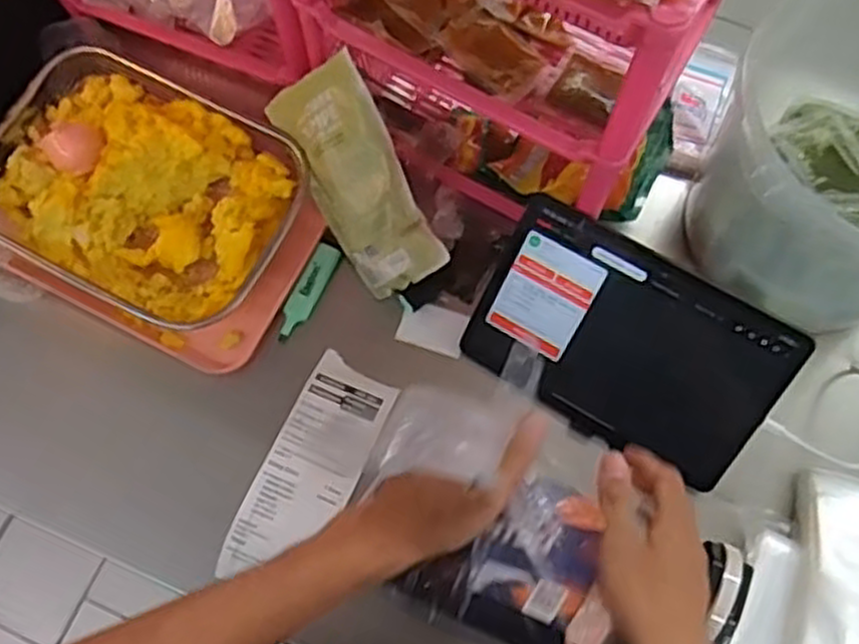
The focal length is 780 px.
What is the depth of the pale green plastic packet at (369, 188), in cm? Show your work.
Endpoints: (304, 76), (416, 284)
Physical size ≈ 21.5 cm
Size in the image = √((416 - 304)² + (284 - 76)²) = 236 px
Depth = focal length · physical size / size in the image = 780 · 21.5 / 236 = 71.1 cm
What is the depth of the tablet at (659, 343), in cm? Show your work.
Endpoints: (494, 270), (766, 419)
Physical size ≈ 26.5 cm
Size in the image = √((766 - 494)² + (419 - 270)²) = 310 px
Depth = focal length · physical size / size in the image = 780 · 26.5 / 310 = 66.7 cm
